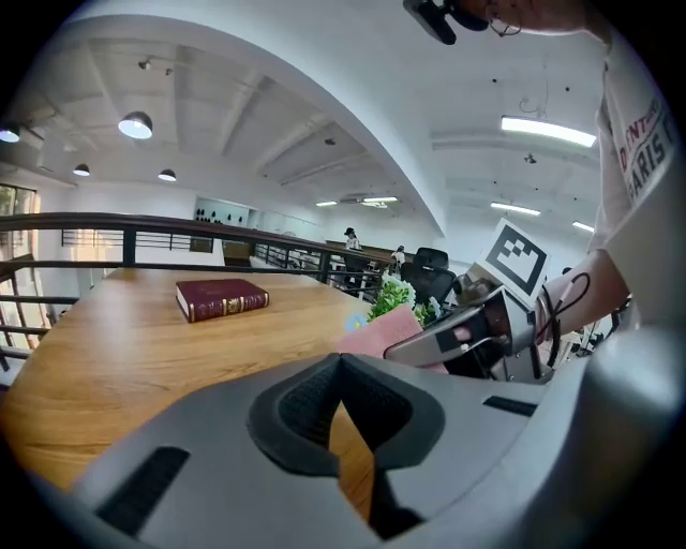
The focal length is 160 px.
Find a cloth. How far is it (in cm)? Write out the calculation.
Position in the image: (381, 335)
Endpoints: (369, 322), (384, 350)
Apparent size = sqrt((384 - 369)^2 + (350 - 322)^2) = 32 px
True size ≈ 3.4 cm
Distance = focal length * true size / apparent size = 160 * 3.4 / 32 = 17.0 cm
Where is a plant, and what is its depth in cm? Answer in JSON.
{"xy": [397, 296], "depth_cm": 23.6}
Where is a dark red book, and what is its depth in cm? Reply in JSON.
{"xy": [220, 298], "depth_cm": 33.1}
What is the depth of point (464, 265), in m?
4.035
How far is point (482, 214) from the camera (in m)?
3.599
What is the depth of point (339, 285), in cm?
312.1
